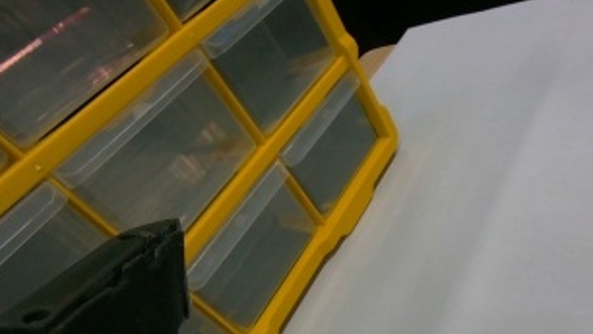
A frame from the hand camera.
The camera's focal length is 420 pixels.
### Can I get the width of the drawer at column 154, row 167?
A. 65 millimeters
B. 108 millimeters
B. 108 millimeters

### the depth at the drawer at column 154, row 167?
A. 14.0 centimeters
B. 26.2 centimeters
B. 26.2 centimeters

